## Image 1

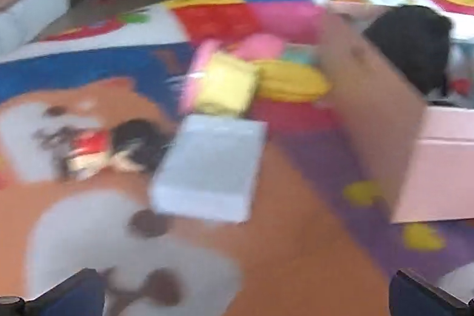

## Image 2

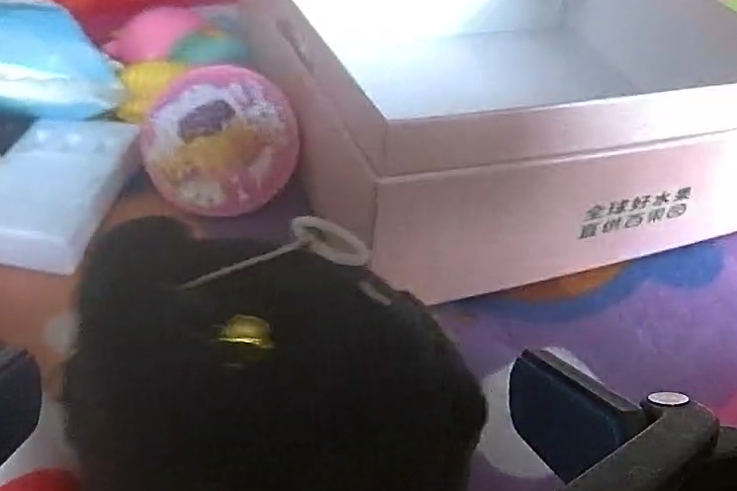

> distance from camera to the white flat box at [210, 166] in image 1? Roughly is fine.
Close to 9 inches.
